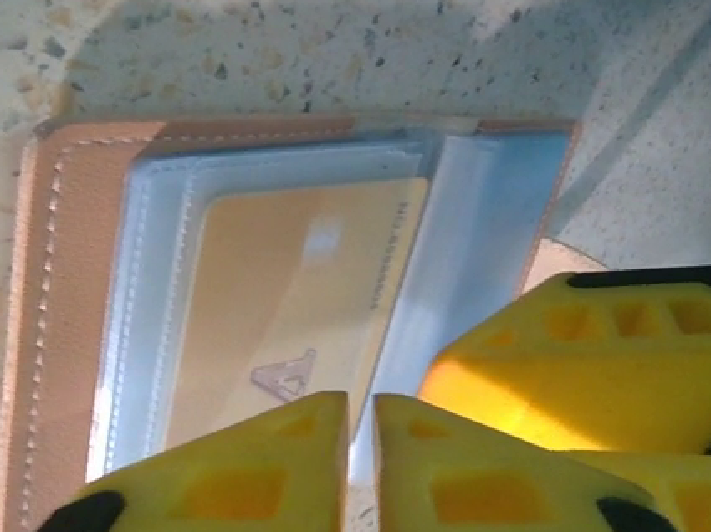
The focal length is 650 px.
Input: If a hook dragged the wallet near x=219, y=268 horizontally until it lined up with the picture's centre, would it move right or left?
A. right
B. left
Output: A.
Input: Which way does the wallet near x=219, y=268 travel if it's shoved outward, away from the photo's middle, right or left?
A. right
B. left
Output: B.
